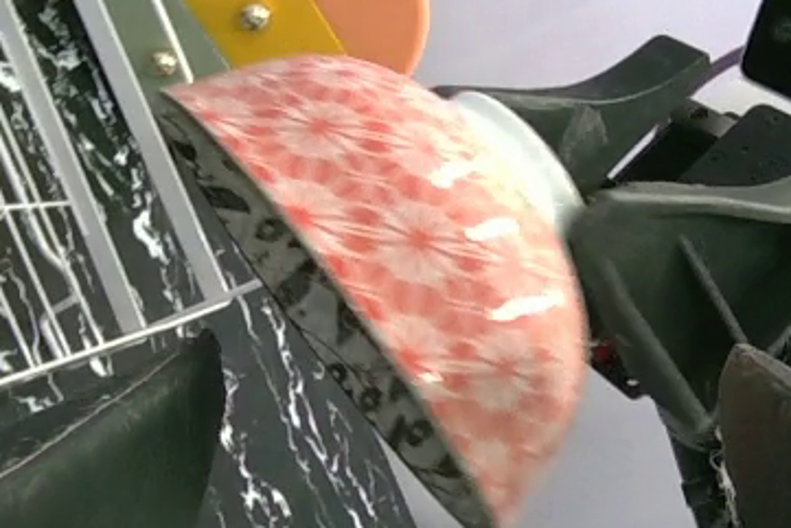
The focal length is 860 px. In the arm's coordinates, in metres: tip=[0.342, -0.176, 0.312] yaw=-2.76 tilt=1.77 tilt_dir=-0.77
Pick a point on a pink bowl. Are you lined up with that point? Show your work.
Pink bowl: pixel (393, 237)
Going straight down, the gripper lands at: (467, 364)
Gap right in the image ≈ -0.027 m
Gap up in the image ≈ -0.002 m
Image right, in the arm's axes = (cos(yaw), sin(yaw)) = (cos(-2.76), sin(-2.76)) = (-0.928, -0.372)
Image up, in the arm's axes = (-sin(yaw), cos(yaw)) = (0.372, -0.928)
Move = gap right × image right + gap up × image up = -0.027 × (-0.928, -0.372) + (-0.002) × (0.372, -0.928) = (0.024, 0.012) m
Target = tip + move = (0.342, -0.176) + (0.024, 0.012) = (0.366, -0.164) m
Distance to move = √(0.024² + 0.012²) = 0.027 m
Lined up (within 0.02 m)? 0.027 ≥ 0.02, so no
